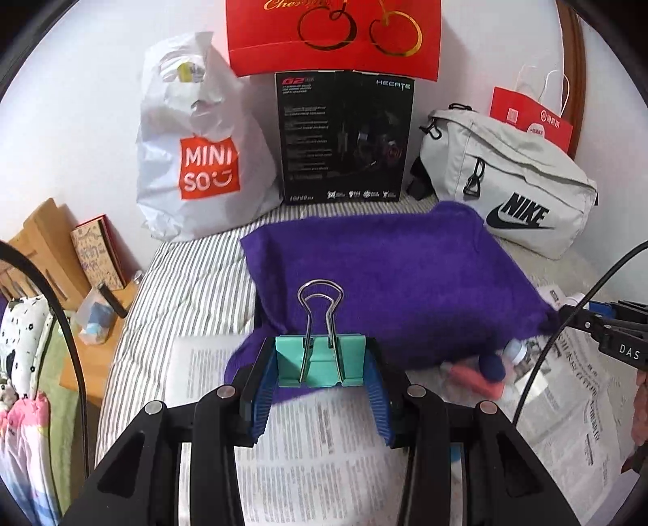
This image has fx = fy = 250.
**What is the depth value of the surface at (309, 400)?
(A) 61 mm
(B) 34 mm
(C) 110 mm
(D) 200 mm**
(D) 200 mm

**What's the z-distance of the surface at (201, 281) from the camera?
(A) 547 mm
(B) 304 mm**
(B) 304 mm

**How far back from the lens is the surface at (212, 308)?
(A) 496 mm
(B) 1637 mm
(C) 273 mm
(D) 902 mm**
(C) 273 mm

**Find the distance between the surface at (201, 281) and the surface at (472, 247).
(A) 663 mm
(B) 394 mm**
(B) 394 mm

**the surface at (491, 341) vs the surface at (266, 240), which is further away
(A) the surface at (266, 240)
(B) the surface at (491, 341)**
(A) the surface at (266, 240)

**how far is it the surface at (491, 341) to the surface at (212, 308)
(A) 196 mm
(B) 80 mm
(C) 308 mm
(D) 125 mm**
(C) 308 mm

**I want to know how far the surface at (266, 240) is from the surface at (309, 400).
(A) 289 mm
(B) 195 mm**
(B) 195 mm

**what depth is the surface at (472, 247) at
(A) 717 mm
(B) 328 mm**
(B) 328 mm

